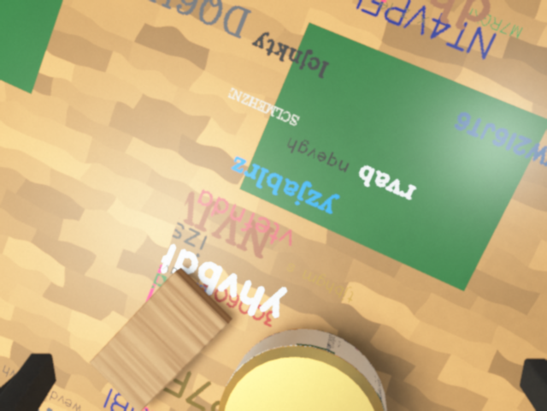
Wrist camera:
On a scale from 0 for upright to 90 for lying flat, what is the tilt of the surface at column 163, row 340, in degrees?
90°.
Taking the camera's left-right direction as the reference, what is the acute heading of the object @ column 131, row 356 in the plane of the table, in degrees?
46°.
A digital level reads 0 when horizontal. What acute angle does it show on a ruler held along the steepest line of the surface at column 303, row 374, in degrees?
0°.
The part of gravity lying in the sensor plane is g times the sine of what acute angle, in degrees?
11°.
